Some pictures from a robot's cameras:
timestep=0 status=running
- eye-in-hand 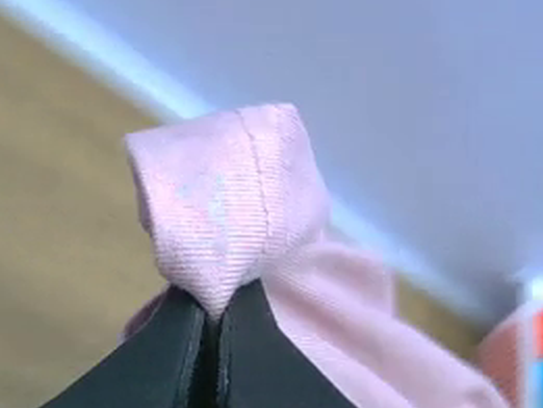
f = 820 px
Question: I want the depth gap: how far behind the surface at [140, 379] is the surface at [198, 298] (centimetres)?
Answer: approximately 3.0 cm

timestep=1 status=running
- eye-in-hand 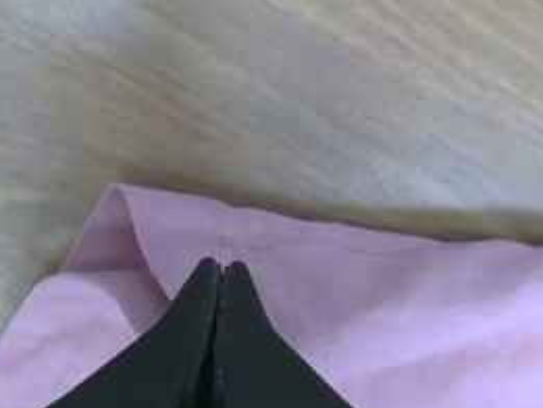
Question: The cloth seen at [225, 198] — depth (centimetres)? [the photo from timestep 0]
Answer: approximately 13.0 cm

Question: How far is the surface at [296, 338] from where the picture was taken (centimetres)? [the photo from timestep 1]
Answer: approximately 22.0 cm

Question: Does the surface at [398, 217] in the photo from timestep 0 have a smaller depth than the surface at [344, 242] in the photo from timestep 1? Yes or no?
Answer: no

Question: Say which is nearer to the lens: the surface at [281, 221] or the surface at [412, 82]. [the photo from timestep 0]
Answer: the surface at [281, 221]

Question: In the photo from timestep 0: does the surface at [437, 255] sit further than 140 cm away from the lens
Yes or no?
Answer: no

